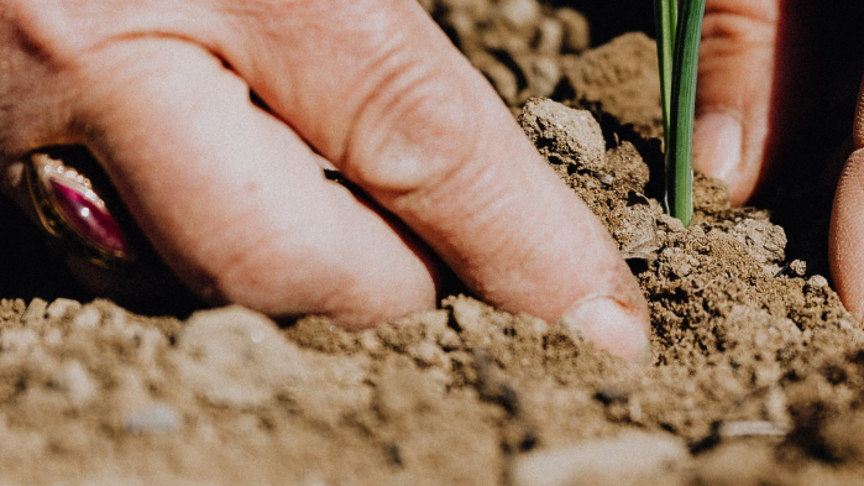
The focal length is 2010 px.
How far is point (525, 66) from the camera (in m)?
0.328
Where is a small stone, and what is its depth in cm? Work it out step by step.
Position in the image: (595, 463)
Edges: (511, 477), (684, 445)
Apparent span = √((684 − 511)² + (477 − 445)²) = 176 px
Actual span ≈ 2.1 cm
Depth = focal length × actual span / apparent span = 2010 × 2.1 / 176 = 24.0 cm
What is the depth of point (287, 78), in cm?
25.4
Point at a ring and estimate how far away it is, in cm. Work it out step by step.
Position in the image: (80, 212)
Edges: (29, 157), (135, 267)
Apparent span = √((135 − 29)² + (267 − 157)²) = 153 px
Actual span ≈ 1.9 cm
Depth = focal length × actual span / apparent span = 2010 × 1.9 / 153 = 25.0 cm
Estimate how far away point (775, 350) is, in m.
0.264
